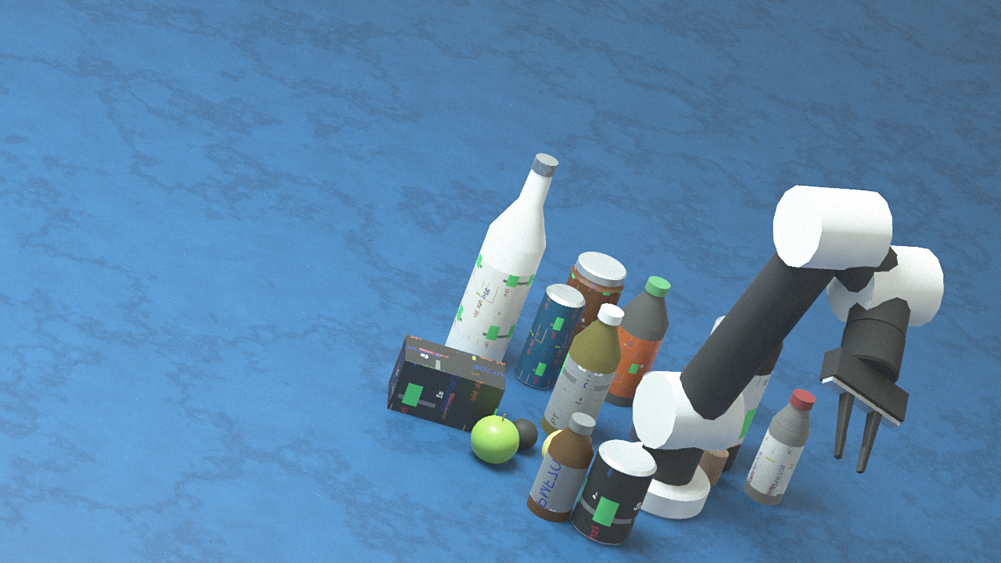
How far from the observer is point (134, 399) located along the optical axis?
13.734 feet

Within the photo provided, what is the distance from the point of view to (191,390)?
13.936 ft

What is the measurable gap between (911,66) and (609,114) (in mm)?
799

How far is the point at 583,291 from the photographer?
14.945 feet

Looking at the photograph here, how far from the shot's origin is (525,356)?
14.841 feet

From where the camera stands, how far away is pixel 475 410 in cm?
436.6

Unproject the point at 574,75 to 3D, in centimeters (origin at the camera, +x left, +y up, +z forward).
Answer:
(-11.5, 32.0, 545.4)

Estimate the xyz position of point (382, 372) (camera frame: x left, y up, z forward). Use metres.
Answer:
(0.149, -0.115, 4.441)

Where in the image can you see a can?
(550, 336)

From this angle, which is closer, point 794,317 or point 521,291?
point 794,317

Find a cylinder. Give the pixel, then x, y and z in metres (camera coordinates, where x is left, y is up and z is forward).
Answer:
(713,464), at (-0.270, -0.232, 4.450)

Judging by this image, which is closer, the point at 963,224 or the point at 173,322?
the point at 173,322

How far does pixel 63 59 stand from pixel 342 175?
0.425 metres

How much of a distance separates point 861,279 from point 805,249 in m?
0.096

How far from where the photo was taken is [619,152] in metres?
5.259

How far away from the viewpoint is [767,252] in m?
5.128

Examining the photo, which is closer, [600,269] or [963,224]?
[600,269]

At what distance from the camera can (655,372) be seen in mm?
4326

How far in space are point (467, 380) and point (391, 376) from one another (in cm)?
11.8
